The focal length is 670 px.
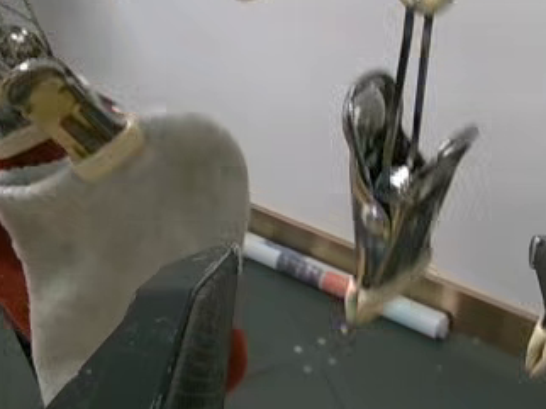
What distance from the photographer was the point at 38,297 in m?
0.220

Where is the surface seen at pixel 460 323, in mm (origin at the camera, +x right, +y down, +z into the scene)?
(335, 212, 1156)

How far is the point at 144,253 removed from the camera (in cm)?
22.2

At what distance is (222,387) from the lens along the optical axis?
89mm

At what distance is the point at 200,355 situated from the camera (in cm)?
7.8

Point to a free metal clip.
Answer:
[394,201]

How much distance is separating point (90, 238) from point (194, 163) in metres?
0.039

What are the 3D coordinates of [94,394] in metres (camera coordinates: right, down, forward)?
(-0.018, 0.019, 0.068)

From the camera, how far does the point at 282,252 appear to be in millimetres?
1242

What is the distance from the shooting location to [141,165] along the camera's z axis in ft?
0.666

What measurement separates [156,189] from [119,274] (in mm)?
33

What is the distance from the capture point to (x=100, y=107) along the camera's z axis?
0.185 meters

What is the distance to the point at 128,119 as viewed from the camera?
0.193 metres
